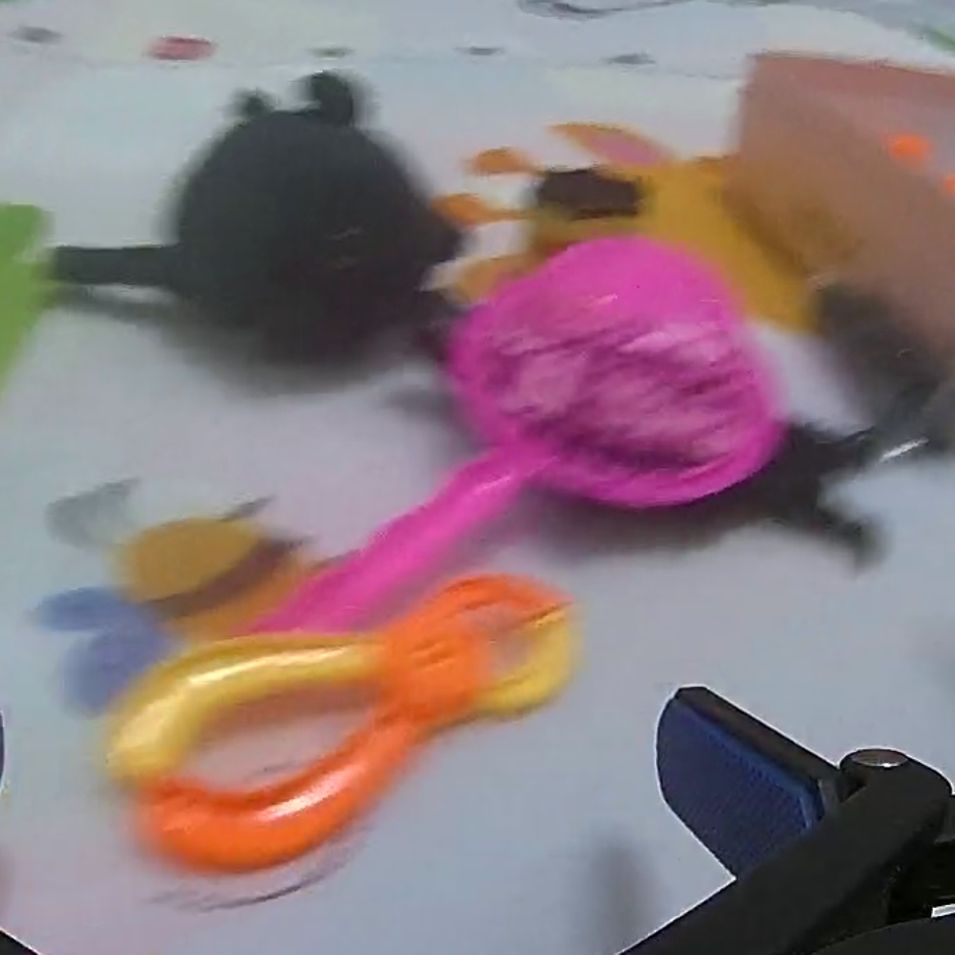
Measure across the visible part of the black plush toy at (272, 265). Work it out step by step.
Physical span ≈ 7.1 cm
Opposite edges: (193, 168), (346, 355)
Span in pixels = √((346 − 193)² + (355 − 168)²) = 242 px
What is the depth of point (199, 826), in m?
0.17
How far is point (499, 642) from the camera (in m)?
0.20
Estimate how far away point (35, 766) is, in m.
0.18
